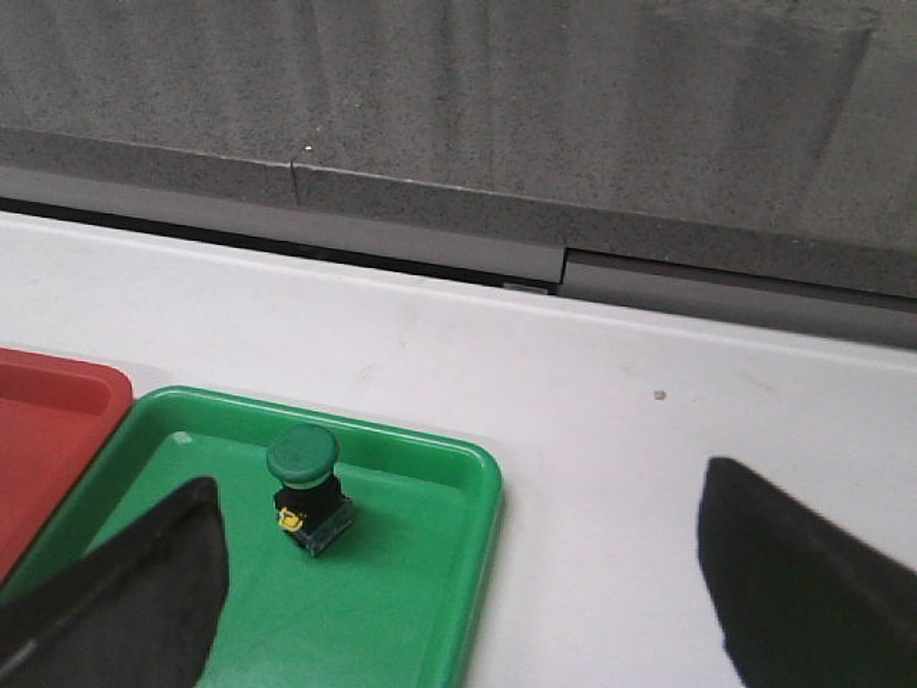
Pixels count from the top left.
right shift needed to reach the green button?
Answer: No.
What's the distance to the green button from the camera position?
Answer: Approximately 38.2 centimetres.
